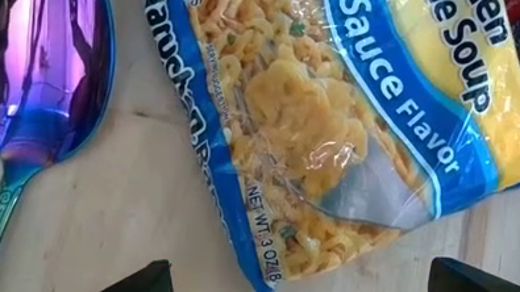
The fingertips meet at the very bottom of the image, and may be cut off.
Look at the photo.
(1) How far the fingers are from the iridescent purple spoon? Give it in m.
Solution: 0.092
(2) Give the fingertip-relative position of the blue-yellow ramen pack, gripper frame. Give it in m.
Solution: right 0.008, up 0.037, forward 0.023
